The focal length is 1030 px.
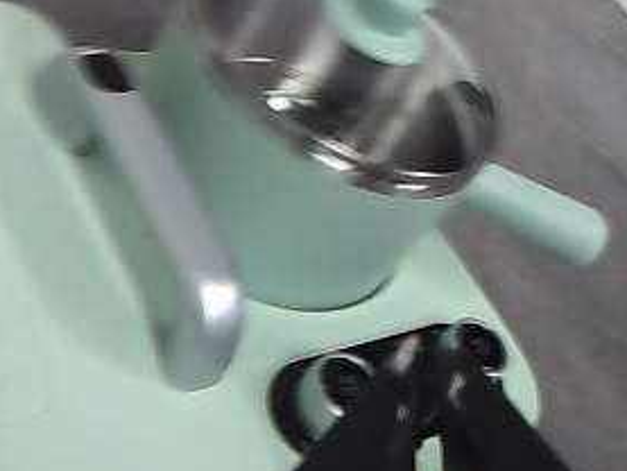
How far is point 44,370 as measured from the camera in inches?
13.77

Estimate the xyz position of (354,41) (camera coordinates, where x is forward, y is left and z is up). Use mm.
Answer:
(427, -17, 81)

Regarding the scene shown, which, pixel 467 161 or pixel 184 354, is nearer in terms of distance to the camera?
pixel 184 354

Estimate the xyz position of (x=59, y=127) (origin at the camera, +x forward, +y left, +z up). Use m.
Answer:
(0.416, 0.099, 0.043)

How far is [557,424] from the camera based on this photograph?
1.914 ft

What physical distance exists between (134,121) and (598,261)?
42.9 centimetres

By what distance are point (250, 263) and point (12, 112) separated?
113 millimetres

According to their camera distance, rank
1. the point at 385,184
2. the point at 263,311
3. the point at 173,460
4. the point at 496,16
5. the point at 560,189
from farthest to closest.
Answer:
the point at 496,16 → the point at 560,189 → the point at 263,311 → the point at 385,184 → the point at 173,460

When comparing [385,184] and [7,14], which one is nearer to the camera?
[385,184]

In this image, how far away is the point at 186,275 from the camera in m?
0.355

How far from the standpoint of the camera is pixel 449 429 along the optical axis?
0.106 metres

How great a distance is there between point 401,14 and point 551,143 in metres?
0.395

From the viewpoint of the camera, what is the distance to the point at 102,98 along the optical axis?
0.385 metres

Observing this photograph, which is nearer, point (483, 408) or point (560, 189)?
point (483, 408)

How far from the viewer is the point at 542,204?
0.500 m

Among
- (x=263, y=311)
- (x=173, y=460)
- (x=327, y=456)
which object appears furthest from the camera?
(x=263, y=311)

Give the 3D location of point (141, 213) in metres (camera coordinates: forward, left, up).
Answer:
(0.373, 0.060, 0.008)

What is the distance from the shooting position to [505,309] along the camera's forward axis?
631 mm

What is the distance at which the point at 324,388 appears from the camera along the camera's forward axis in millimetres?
416

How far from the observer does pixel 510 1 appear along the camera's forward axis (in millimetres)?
930

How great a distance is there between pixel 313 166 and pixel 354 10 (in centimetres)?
7.9

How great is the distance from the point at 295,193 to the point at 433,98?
0.359ft

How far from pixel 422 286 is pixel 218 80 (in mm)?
169
